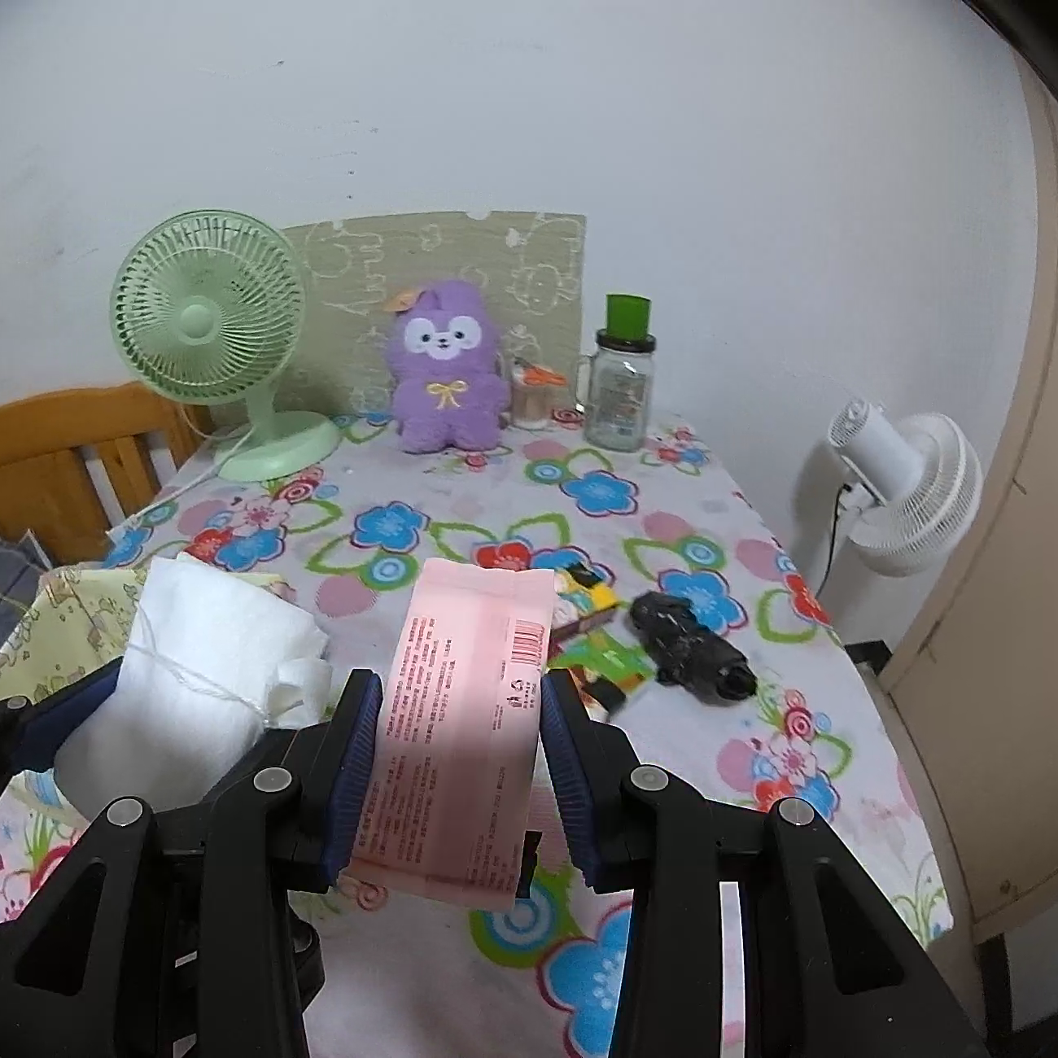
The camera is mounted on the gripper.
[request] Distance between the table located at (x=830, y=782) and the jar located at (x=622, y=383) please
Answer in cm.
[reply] Around 45.7 centimeters.
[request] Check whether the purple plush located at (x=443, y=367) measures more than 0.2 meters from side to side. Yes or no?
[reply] No.
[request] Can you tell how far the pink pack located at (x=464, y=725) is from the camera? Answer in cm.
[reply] Around 11.2 centimeters.
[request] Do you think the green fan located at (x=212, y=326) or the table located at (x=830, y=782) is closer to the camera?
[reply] The table.
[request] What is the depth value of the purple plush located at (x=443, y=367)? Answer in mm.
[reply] Around 548 millimeters.
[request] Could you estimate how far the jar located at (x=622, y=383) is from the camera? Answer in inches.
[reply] Around 20.8 inches.
